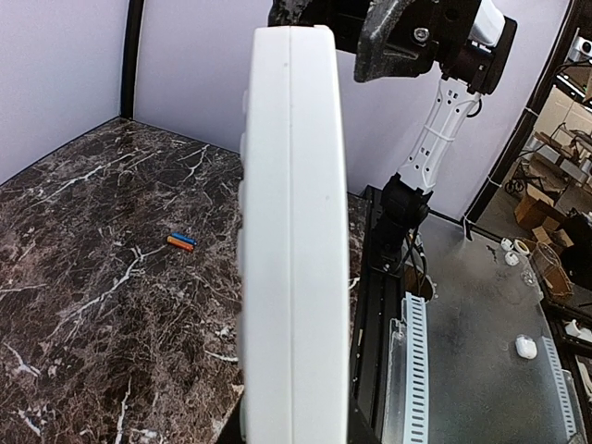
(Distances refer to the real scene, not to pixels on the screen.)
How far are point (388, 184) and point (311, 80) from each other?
50.8 cm

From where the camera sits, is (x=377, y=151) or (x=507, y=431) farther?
(x=377, y=151)

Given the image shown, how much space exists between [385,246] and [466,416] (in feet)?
1.11

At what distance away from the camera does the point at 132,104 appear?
2.698ft

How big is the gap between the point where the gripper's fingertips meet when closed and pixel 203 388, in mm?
280

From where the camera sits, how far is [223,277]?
0.45 meters

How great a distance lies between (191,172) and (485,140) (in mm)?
681

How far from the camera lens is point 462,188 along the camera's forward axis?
2.385 feet

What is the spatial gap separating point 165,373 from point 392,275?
0.40 metres

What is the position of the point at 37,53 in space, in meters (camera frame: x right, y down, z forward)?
(-0.512, -0.347, 0.439)

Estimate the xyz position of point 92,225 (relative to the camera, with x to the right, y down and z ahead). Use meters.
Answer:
(-0.323, 0.003, 0.453)

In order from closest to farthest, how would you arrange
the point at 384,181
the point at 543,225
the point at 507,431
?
the point at 507,431
the point at 384,181
the point at 543,225

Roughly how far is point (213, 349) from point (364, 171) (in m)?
0.59

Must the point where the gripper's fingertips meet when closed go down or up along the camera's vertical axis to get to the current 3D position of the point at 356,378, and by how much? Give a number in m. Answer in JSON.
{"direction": "down", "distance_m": 0.147}

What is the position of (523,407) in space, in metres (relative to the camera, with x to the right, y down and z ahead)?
(0.392, 0.308, 0.366)

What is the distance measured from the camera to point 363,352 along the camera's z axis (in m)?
0.41

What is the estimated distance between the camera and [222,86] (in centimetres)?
74.8

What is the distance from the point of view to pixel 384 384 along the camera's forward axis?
0.37 metres

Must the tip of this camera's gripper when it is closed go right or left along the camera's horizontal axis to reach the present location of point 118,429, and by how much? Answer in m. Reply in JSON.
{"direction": "left", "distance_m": 0.179}

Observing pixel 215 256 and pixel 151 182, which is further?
pixel 151 182

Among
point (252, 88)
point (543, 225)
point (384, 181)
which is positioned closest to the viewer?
point (252, 88)

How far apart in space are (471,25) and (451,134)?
0.36m

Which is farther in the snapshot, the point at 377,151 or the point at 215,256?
the point at 377,151

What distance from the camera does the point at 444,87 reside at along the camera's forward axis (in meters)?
0.42

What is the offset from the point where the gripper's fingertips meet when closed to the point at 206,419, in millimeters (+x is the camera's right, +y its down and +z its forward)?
(-90, 157, 197)

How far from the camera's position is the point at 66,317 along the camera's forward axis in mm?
323

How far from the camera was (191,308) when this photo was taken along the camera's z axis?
39.7 cm
